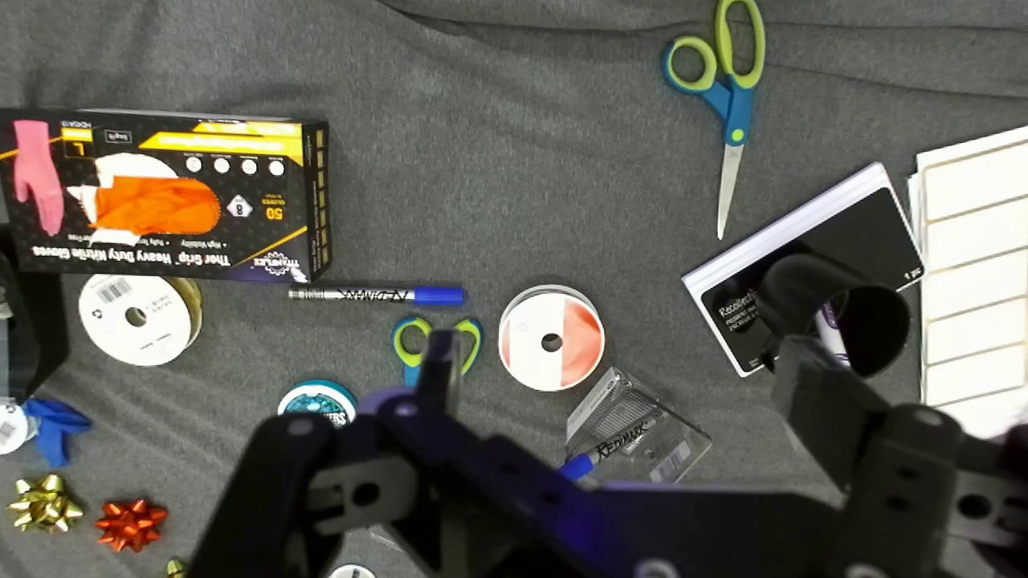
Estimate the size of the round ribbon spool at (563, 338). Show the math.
True size ≈ 10.1 cm
Endpoints: (499, 338), (605, 338)
Apparent size = 605 - 499 = 106 px
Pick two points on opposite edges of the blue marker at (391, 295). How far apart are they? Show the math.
True size ≈ 16.8 cm
Endpoints: (287, 294), (464, 297)
Apparent size = √((464 - 287)² + (297 - 294)²) = 177 px
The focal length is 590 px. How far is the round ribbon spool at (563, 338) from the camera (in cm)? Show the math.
Depth = focal length · true size / apparent size = 590 · 10.1 / 106 = 56.2 cm
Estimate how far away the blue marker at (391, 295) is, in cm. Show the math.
Depth = focal length · true size / apparent size = 590 · 16.8 / 177 = 56.0 cm
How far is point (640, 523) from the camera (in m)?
0.08
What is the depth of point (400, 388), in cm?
60.2
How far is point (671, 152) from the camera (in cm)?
52.6
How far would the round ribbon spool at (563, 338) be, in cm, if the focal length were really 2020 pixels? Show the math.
Depth = focal length · true size / apparent size = 2020 · 10.1 / 106 = 192.5 cm
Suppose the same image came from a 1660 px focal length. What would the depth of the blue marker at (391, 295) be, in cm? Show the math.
Depth = focal length · true size / apparent size = 1660 · 16.8 / 177 = 157.6 cm
